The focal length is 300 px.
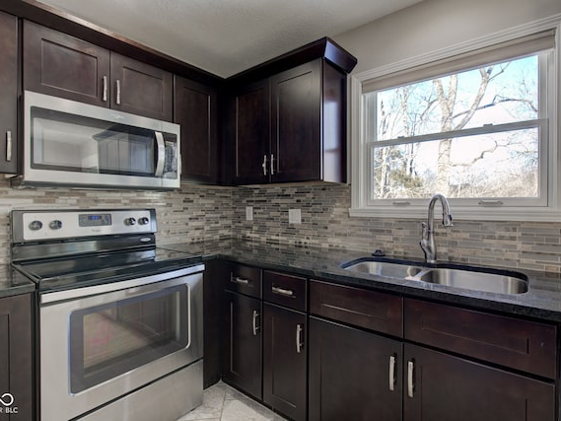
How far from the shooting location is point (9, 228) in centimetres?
171

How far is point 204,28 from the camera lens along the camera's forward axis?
6.87ft

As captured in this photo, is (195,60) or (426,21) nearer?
(426,21)

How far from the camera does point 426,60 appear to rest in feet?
5.98

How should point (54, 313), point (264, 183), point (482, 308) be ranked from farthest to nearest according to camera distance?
1. point (264, 183)
2. point (54, 313)
3. point (482, 308)

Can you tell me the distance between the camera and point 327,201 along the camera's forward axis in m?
2.26

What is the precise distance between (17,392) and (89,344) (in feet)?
0.92

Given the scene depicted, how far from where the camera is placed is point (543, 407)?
0.98 meters

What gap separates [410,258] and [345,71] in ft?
4.35

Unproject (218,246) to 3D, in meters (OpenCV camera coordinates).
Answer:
(-0.48, 0.29, 2.39)

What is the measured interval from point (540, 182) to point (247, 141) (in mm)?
1793

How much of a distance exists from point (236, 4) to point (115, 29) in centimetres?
91

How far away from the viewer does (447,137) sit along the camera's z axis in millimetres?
1801

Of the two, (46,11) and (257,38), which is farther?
(257,38)

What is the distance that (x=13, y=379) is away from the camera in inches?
49.5

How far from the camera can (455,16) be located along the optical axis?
1730 mm

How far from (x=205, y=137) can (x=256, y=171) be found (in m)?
0.48

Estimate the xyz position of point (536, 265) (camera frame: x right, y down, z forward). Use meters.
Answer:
(1.29, 0.28, 1.49)

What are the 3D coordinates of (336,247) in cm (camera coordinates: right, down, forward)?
(41, 27, 220)

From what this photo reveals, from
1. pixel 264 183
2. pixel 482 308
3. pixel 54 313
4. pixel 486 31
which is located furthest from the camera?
pixel 264 183

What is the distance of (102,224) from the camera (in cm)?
198

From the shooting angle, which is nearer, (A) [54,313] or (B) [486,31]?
(A) [54,313]

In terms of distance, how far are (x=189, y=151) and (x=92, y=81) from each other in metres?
0.70
